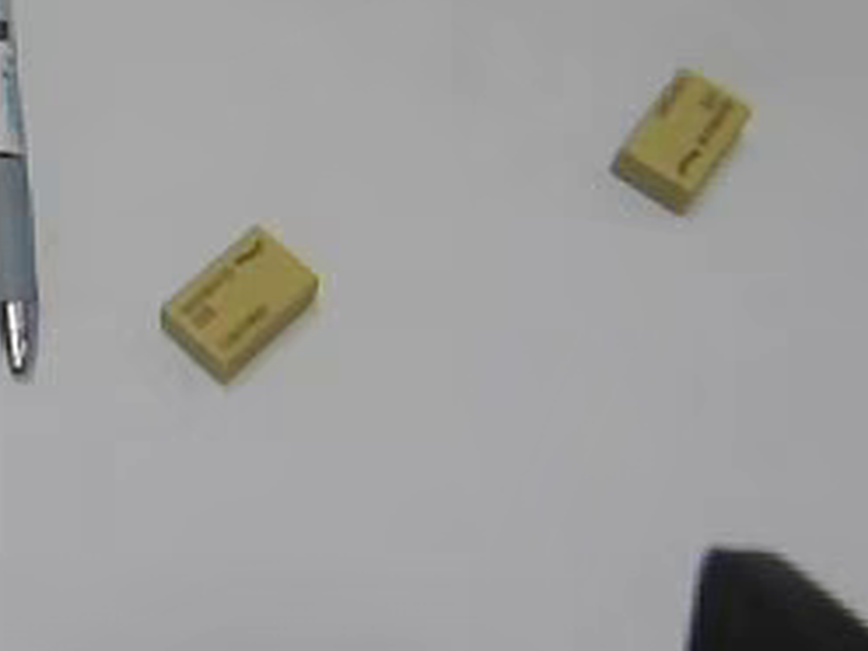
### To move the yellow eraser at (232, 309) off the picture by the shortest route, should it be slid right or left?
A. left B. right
A

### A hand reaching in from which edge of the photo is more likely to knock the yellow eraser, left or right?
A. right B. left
B

